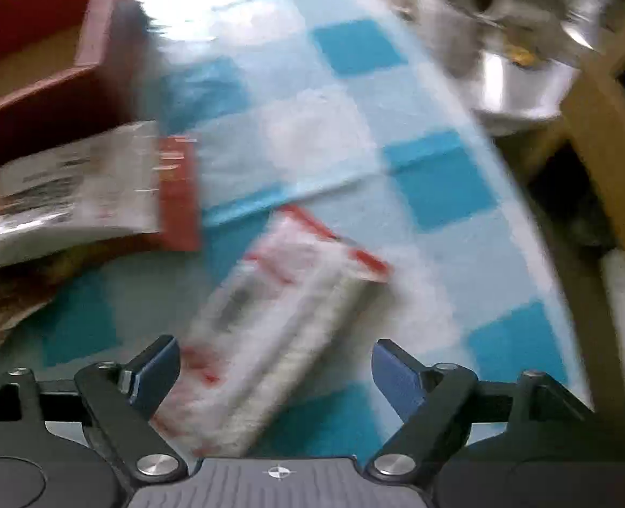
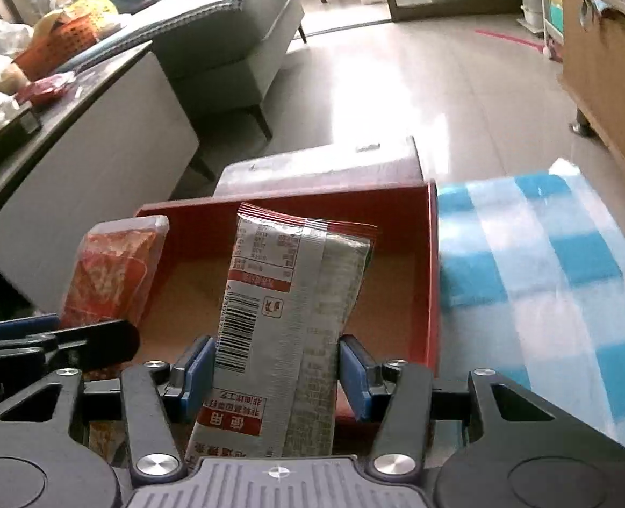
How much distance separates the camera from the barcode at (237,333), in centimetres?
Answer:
13.2
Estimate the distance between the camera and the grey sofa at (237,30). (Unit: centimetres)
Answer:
81.6
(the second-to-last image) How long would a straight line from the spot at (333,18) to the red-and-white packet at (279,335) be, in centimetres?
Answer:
22.3
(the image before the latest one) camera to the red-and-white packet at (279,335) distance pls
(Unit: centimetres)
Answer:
17.9
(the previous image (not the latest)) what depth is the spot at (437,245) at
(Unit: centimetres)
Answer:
20.0
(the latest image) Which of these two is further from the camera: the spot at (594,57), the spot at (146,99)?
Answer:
spot at (146,99)
